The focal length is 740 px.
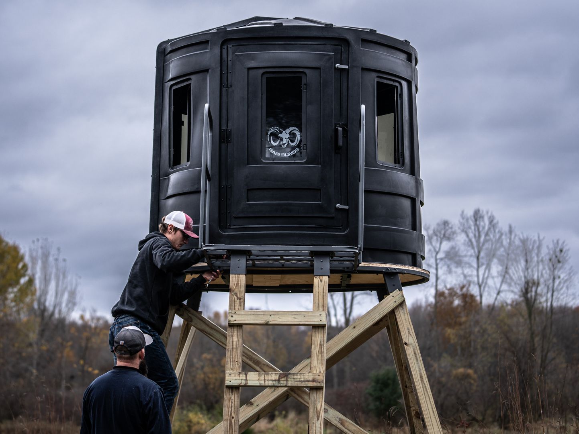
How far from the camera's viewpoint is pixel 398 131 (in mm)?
8008

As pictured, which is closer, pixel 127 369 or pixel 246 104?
pixel 127 369

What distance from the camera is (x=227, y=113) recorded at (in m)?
7.35

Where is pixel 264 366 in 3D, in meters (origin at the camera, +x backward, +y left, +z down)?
(-8.44, 0.29, 1.70)

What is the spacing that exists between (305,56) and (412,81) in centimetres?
147

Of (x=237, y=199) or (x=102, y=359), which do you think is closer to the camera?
(x=237, y=199)

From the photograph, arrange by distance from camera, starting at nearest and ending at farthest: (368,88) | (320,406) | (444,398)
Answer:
(320,406)
(368,88)
(444,398)

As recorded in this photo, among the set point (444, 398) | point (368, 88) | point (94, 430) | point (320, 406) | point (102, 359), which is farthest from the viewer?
point (102, 359)

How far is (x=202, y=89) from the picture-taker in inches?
299

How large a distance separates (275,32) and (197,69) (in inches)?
35.3

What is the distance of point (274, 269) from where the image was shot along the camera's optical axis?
24.9ft

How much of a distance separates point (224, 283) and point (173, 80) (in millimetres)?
2351

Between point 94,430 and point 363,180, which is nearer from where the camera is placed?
point 94,430

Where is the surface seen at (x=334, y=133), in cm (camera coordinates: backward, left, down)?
(-727, -44, -82)

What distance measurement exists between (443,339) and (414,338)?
35.9 meters

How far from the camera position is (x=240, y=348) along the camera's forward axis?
21.5 feet

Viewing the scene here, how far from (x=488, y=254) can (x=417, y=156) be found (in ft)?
136

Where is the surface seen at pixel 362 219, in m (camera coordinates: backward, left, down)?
(-7.08, -0.69, 0.03)

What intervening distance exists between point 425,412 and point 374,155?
257cm

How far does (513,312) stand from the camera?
39677 millimetres

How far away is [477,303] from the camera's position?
4455 cm

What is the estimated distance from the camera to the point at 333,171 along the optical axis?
23.8ft

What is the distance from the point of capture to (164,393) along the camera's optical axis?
6.83 meters
